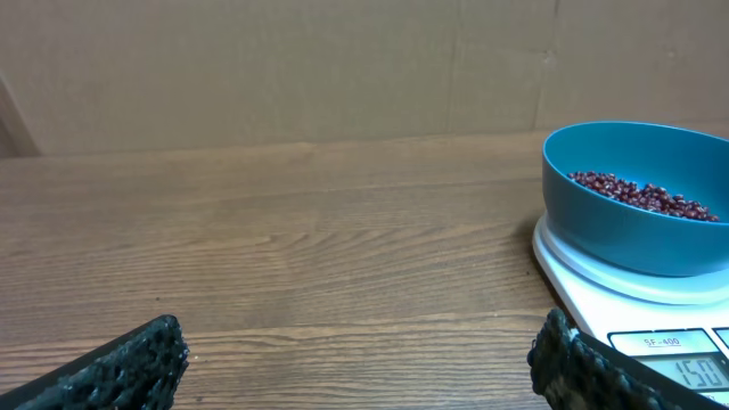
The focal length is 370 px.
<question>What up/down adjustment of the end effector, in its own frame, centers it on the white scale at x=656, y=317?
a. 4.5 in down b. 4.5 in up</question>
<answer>a.</answer>
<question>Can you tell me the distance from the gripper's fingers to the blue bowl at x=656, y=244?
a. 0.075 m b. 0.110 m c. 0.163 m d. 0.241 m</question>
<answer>d.</answer>
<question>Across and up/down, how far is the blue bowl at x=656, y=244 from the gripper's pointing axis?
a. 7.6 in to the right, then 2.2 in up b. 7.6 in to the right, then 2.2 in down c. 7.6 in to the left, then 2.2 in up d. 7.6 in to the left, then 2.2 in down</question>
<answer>b.</answer>
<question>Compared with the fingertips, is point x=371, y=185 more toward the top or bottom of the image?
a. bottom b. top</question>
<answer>b.</answer>
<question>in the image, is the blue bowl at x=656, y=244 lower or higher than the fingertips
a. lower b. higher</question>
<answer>b.</answer>
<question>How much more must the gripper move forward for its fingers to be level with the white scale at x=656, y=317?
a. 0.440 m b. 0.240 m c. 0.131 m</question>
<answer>c.</answer>
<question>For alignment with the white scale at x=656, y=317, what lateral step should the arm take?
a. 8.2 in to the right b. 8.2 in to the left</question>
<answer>a.</answer>
